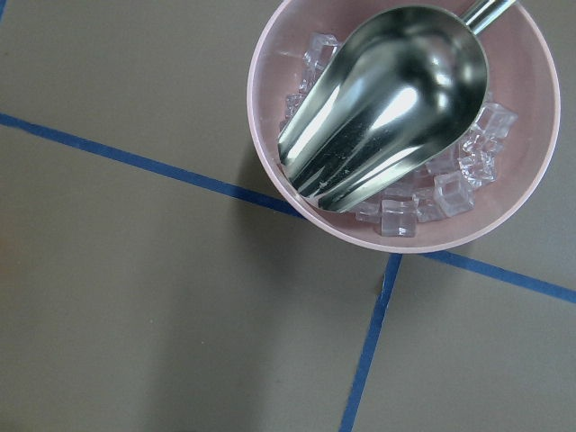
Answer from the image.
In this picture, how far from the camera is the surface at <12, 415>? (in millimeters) About 340 millimeters.
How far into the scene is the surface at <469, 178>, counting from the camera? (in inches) About 12.0 inches.
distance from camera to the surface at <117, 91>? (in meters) About 0.366 meters.
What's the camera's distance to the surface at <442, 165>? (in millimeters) About 308 millimeters.
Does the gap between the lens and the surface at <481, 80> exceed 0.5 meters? No.
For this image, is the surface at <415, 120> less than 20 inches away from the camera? Yes.
